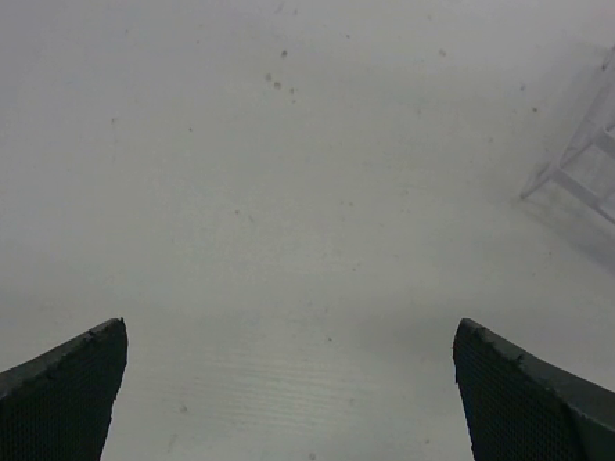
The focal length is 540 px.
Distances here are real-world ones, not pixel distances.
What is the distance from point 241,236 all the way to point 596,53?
0.460 metres

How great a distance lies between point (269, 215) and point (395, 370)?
0.154m

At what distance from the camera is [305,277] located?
413 mm

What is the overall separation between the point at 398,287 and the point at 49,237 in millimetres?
262

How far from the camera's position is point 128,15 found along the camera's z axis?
0.483 metres

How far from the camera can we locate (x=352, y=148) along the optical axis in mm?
474

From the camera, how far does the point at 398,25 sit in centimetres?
55.1

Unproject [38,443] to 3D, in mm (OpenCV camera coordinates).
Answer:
(-52, 41, 102)

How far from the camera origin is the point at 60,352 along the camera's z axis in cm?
12.0

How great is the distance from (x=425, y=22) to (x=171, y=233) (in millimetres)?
346

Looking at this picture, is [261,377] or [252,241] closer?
[261,377]

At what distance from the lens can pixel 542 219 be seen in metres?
0.488

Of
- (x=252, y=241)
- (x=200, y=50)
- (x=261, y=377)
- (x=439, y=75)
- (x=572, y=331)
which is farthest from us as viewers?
(x=439, y=75)

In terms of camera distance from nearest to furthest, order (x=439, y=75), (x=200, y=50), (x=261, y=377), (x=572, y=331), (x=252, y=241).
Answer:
1. (x=261, y=377)
2. (x=252, y=241)
3. (x=572, y=331)
4. (x=200, y=50)
5. (x=439, y=75)

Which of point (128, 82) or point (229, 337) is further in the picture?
point (128, 82)

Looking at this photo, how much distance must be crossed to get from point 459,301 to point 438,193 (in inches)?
3.90

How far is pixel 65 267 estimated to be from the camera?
1.239ft

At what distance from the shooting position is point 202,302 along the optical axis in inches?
15.27

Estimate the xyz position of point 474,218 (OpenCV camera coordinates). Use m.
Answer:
(0.146, -0.010, 0.472)

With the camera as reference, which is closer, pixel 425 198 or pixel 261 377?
pixel 261 377

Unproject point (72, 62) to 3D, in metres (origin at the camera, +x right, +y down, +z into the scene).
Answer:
(-0.192, -0.137, 0.451)

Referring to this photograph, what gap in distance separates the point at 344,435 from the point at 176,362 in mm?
127

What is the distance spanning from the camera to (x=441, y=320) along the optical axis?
1.387 ft
